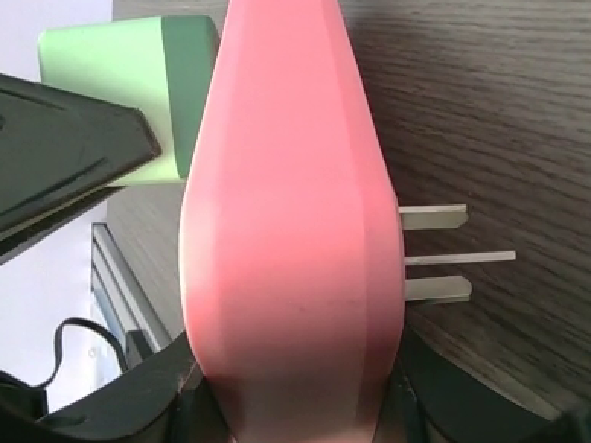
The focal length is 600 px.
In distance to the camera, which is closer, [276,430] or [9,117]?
[276,430]

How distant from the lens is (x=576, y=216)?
0.117m

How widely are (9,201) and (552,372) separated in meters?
0.134

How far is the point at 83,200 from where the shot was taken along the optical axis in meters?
0.166

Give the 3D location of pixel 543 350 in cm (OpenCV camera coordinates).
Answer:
(5.3, 2.8, 12.5)

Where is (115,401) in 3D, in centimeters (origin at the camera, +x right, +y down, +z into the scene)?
(-2.5, 2.5, 8.2)

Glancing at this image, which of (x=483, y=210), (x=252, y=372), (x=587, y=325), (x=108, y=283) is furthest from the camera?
(x=108, y=283)

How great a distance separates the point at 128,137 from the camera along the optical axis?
0.502ft

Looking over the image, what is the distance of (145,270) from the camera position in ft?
1.449

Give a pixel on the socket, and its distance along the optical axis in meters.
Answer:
(284, 232), 0.084 meters

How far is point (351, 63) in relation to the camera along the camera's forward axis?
122 mm

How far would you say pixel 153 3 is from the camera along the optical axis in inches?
15.62

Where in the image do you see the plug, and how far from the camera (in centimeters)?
(125,64), 15.6 centimeters

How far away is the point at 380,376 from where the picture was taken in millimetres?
96

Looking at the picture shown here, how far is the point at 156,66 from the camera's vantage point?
6.10 inches

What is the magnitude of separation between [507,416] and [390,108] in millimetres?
111

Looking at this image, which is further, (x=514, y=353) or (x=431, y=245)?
(x=431, y=245)

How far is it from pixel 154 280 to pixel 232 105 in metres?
0.331

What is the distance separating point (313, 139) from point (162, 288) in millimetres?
326
